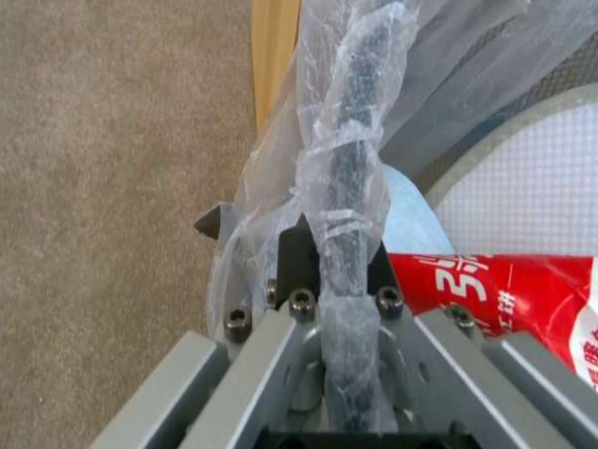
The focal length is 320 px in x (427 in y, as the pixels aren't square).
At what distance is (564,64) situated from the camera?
17.3 cm

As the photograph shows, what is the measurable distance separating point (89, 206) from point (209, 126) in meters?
0.188

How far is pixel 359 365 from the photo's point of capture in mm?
91

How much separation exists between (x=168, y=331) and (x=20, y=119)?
13.30 inches

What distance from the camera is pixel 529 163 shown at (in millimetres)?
176

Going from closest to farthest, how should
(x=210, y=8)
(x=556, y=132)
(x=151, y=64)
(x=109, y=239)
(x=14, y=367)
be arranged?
(x=556, y=132) < (x=14, y=367) < (x=109, y=239) < (x=151, y=64) < (x=210, y=8)

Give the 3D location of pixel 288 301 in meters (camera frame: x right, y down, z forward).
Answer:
(-0.003, 0.018, 0.101)

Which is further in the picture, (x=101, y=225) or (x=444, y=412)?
(x=101, y=225)

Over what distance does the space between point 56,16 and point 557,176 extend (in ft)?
2.413

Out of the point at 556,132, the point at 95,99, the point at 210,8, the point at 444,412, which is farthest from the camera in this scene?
the point at 210,8

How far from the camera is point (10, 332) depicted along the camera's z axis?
338 millimetres

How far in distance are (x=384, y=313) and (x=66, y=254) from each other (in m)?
0.421

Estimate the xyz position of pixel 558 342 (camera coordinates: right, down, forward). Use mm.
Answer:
(91, 31, 114)

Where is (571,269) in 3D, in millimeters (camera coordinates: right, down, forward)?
(100, 13, 118)

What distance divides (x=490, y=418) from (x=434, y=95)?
6.01 inches

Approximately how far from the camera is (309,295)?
100 mm

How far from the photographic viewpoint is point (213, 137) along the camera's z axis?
49.9 centimetres

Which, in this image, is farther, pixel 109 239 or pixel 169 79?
pixel 169 79

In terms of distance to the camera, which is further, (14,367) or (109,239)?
(109,239)

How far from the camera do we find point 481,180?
190mm

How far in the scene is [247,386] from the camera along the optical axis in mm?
71

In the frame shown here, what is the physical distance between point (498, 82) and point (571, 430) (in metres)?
0.156

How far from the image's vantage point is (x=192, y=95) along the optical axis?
52.8 centimetres
